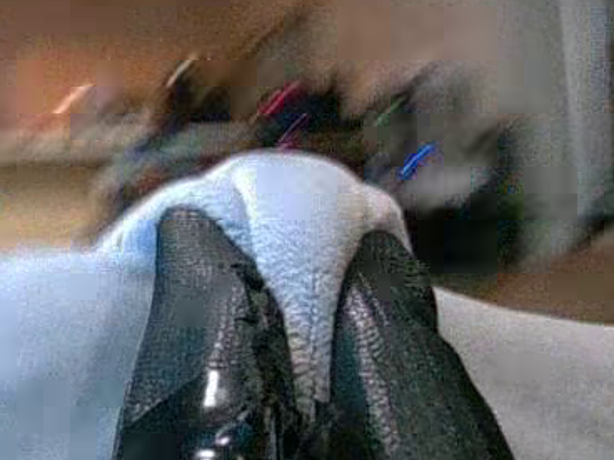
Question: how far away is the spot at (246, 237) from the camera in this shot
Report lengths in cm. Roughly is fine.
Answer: roughly 8 centimetres

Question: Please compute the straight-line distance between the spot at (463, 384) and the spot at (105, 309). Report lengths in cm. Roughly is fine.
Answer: roughly 5 centimetres

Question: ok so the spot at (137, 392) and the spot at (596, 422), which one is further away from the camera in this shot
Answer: the spot at (596, 422)

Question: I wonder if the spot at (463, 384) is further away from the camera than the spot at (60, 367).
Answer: no

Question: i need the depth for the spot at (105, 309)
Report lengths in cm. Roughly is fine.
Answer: roughly 9 centimetres

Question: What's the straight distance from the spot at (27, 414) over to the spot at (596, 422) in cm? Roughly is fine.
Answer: roughly 8 centimetres

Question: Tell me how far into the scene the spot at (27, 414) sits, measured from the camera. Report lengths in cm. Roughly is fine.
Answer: roughly 9 centimetres

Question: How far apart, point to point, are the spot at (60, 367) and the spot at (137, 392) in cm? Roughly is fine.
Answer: roughly 3 centimetres

